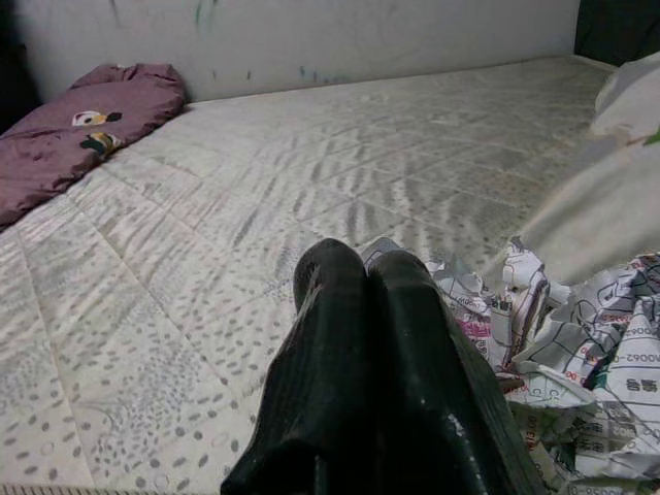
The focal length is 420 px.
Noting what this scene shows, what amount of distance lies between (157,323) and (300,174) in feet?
1.205

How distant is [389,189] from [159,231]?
0.325 metres

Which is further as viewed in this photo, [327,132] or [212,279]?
[327,132]

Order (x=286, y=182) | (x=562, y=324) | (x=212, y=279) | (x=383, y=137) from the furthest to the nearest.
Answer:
1. (x=383, y=137)
2. (x=286, y=182)
3. (x=212, y=279)
4. (x=562, y=324)

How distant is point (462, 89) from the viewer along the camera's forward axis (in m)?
1.060

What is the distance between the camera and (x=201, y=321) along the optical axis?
39.2cm

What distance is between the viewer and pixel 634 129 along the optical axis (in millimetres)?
328

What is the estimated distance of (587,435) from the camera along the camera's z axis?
10.4cm

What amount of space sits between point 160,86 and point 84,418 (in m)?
1.202

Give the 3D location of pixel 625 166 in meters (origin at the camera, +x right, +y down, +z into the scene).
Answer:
(0.205, -0.055, 0.289)

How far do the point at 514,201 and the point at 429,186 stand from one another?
0.115 m

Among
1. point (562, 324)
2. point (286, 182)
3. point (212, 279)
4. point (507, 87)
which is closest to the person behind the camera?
point (562, 324)

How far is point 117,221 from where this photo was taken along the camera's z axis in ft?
2.074

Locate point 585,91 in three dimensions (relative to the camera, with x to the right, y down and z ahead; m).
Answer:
(0.541, -0.326, 0.882)

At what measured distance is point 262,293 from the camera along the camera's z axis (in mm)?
416

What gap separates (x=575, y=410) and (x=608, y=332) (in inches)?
1.09

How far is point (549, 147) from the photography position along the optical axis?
2.140 ft

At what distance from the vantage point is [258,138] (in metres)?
0.906

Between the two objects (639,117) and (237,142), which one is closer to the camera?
(639,117)

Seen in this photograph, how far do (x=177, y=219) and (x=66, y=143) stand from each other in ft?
1.818

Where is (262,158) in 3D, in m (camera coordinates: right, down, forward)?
(-0.126, -0.164, 0.791)

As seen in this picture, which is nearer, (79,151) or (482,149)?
(482,149)

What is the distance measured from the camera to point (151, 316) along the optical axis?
41.0cm
